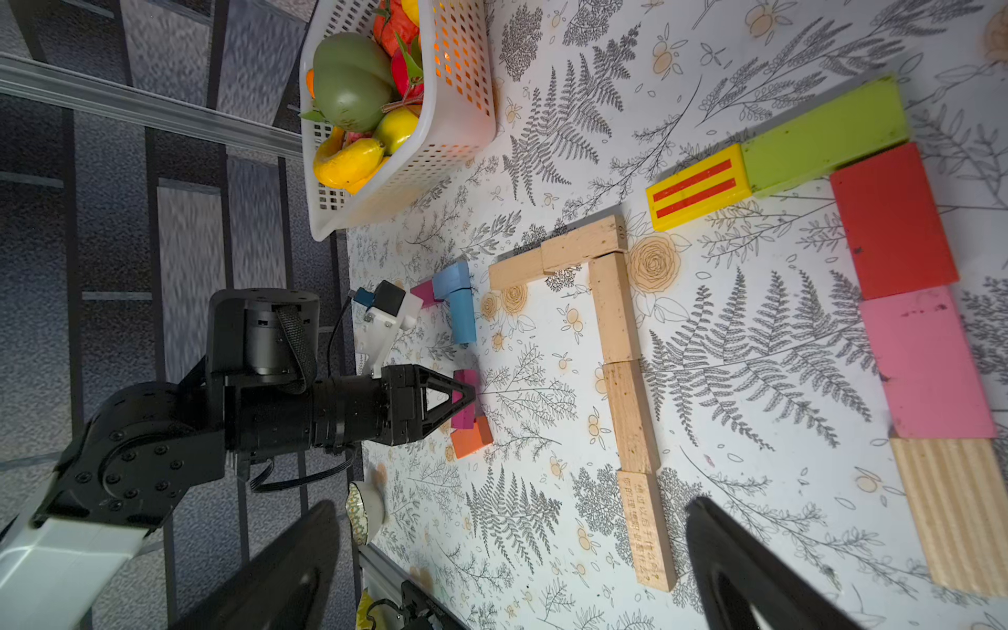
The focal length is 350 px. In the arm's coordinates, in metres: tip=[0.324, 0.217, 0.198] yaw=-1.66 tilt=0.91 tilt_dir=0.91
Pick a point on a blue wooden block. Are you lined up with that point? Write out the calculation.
Blue wooden block: at (449, 279)
Where the gripper would land, going straight down: (733, 400)
Error right in the picture ≈ -0.295 m
Error up in the picture ≈ 0.086 m
Picture right, in the arm's axes = (cos(yaw), sin(yaw)) = (cos(-1.66), sin(-1.66)) = (-0.089, -0.996)
Picture up, in the arm's axes = (-sin(yaw), cos(yaw)) = (0.996, -0.089)
Move = error right * picture right + error up * picture up = -0.295 * (-0.089, -0.996) + 0.086 * (0.996, -0.089) = (0.112, 0.286) m
Target = tip + move = (0.324, 0.217) + (0.112, 0.286) = (0.436, 0.503) m
Distance to move = sqrt(0.112^2 + 0.286^2) = 0.307 m
Lined up (within 0.02 m)? 0.307 >= 0.02, so no
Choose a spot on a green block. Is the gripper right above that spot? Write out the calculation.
Green block: at (852, 127)
Where the gripper would land, going straight down: (733, 400)
Error right in the picture ≈ 0.052 m
Error up in the picture ≈ 0.135 m
Picture right, in the arm's axes = (cos(yaw), sin(yaw)) = (cos(-1.66), sin(-1.66)) = (-0.089, -0.996)
Picture up, in the arm's axes = (-sin(yaw), cos(yaw)) = (0.996, -0.089)
Move = error right * picture right + error up * picture up = 0.052 * (-0.089, -0.996) + 0.135 * (0.996, -0.089) = (0.130, -0.064) m
Target = tip + move = (0.324, 0.217) + (0.130, -0.064) = (0.454, 0.153) m
Distance to move = sqrt(0.130^2 + (-0.064)^2) = 0.145 m
Lined up (within 0.02 m)? 0.145 >= 0.02, so no
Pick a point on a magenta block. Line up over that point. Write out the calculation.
Magenta block: at (463, 421)
Where the gripper would land, going straight down: (733, 400)
Error right in the picture ≈ -0.264 m
Error up in the picture ≈ -0.068 m
Picture right, in the arm's axes = (cos(yaw), sin(yaw)) = (cos(-1.66), sin(-1.66)) = (-0.089, -0.996)
Picture up, in the arm's axes = (-sin(yaw), cos(yaw)) = (0.996, -0.089)
Move = error right * picture right + error up * picture up = -0.264 * (-0.089, -0.996) + (-0.068) * (0.996, -0.089) = (-0.044, 0.269) m
Target = tip + move = (0.324, 0.217) + (-0.044, 0.269) = (0.280, 0.486) m
Distance to move = sqrt((-0.044)^2 + 0.269^2) = 0.273 m
Already lined up (within 0.02 m)? 0.273 >= 0.02, so no
